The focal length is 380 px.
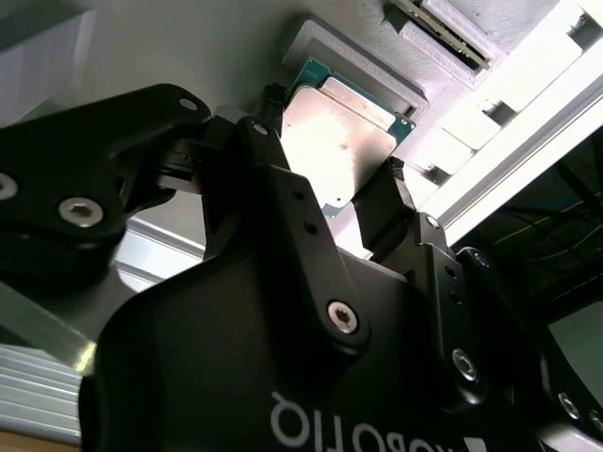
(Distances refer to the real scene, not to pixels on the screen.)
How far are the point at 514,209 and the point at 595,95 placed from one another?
90.4 centimetres

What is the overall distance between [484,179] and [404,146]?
2.07 inches

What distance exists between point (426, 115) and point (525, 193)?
45.90 inches

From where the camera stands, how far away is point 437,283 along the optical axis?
94mm

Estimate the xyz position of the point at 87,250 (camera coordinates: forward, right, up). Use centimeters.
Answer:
(6.0, -3.4, -0.4)

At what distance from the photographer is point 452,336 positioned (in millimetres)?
81

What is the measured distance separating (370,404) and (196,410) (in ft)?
0.104

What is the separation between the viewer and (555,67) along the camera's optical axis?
154 millimetres

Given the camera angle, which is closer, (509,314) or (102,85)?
(509,314)

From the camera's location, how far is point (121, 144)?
8.2 cm

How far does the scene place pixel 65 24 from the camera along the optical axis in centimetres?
12.7

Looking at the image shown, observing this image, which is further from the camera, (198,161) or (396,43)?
(396,43)

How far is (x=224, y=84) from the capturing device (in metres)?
0.155

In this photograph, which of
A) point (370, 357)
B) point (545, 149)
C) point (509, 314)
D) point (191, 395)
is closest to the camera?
point (191, 395)

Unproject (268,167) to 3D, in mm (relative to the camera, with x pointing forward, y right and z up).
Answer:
(99, -8, 15)

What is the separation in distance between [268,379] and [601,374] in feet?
4.205

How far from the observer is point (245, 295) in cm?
7.2

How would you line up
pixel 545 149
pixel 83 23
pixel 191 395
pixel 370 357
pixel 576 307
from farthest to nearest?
1. pixel 576 307
2. pixel 545 149
3. pixel 83 23
4. pixel 370 357
5. pixel 191 395

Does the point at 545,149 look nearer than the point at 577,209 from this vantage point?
Yes

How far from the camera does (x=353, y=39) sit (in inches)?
5.55

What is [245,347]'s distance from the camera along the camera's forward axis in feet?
0.210

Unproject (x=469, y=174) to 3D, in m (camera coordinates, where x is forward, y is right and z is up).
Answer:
(0.190, 0.087, 0.026)

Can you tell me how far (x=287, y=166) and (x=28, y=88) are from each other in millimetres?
93
